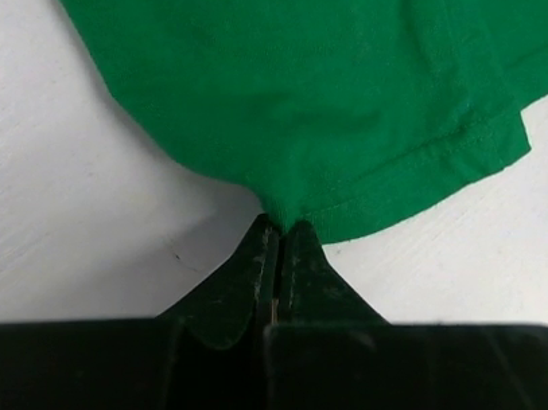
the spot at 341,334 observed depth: 34 mm
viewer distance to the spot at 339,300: 87 mm
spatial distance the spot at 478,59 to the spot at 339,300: 123 mm
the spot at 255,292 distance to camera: 92 mm
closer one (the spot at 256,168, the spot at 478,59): the spot at 256,168
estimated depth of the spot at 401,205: 174 mm
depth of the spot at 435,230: 197 mm
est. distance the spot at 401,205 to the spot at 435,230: 31 mm
